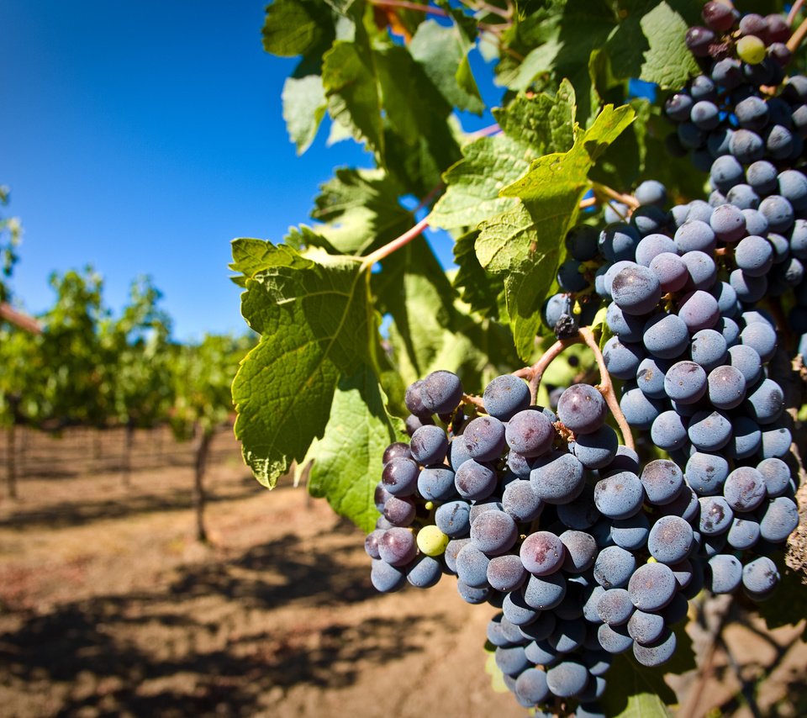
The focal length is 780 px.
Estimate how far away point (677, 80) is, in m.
0.249
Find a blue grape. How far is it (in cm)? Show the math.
Position in the image: (557, 477)
Edge pixels: (530, 481), (583, 475)
Size in pixels = sqrt((583 - 530)^2 + (481 - 475)^2) = 53 px
Actual size: about 1.3 cm
Depth = focal length * actual size / size in pixels = 780 * 1.3 / 53 = 19.1 cm
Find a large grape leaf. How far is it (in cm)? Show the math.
Position in the image: (544, 224)
Edge pixels: (519, 355), (609, 105)
Size in pixels = sqrt((609 - 519)^2 + (355 - 105)^2) = 266 px
Actual size: about 7.7 cm
Depth = focal length * actual size / size in pixels = 780 * 7.7 / 266 = 22.6 cm
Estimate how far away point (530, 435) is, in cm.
19.0
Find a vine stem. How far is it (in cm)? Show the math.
Position in the image: (608, 388)
Edge pixels: (584, 327), (633, 450)
Size in pixels = sqrt((633 - 584)^2 + (450 - 327)^2) = 132 px
Actual size: about 3.5 cm
Depth = focal length * actual size / size in pixels = 780 * 3.5 / 132 = 20.7 cm
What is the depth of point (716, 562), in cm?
21.1
